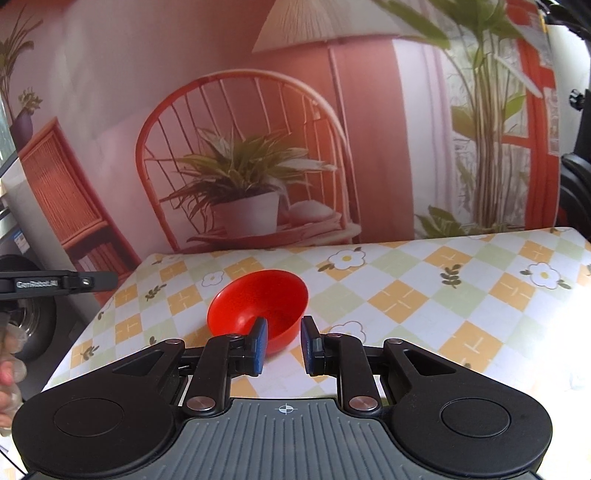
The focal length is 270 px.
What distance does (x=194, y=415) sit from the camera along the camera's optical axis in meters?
0.052

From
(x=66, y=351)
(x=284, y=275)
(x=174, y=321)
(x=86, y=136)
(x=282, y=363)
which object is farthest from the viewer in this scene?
(x=66, y=351)

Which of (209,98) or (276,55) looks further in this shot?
(209,98)

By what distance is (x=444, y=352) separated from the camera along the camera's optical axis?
9.34 inches

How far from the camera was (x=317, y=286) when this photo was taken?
1.241 ft

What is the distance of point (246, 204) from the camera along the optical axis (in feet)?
1.802

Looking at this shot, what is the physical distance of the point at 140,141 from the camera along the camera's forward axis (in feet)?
1.473

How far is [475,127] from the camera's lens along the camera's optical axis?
1.250ft

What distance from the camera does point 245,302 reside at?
13.84 inches

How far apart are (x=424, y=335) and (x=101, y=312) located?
55.5cm

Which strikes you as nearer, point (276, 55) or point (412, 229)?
point (276, 55)

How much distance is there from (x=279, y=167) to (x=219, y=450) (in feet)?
1.625

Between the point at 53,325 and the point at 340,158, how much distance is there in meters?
1.412

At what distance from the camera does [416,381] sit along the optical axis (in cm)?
6.1

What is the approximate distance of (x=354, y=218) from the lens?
54.2 centimetres

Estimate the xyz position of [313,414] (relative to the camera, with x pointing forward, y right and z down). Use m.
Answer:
(0.054, 0.007, 0.035)

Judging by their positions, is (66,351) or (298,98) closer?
(298,98)

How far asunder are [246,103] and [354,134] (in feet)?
0.631

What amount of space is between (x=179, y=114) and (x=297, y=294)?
371 mm

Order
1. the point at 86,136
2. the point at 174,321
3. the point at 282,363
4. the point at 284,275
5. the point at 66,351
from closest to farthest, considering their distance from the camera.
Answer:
1. the point at 282,363
2. the point at 284,275
3. the point at 174,321
4. the point at 86,136
5. the point at 66,351

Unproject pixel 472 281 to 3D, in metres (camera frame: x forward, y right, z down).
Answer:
(0.297, 0.248, 0.032)

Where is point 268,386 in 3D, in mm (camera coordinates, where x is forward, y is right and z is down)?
(268, -14, 136)

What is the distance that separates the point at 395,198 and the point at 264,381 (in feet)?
1.354
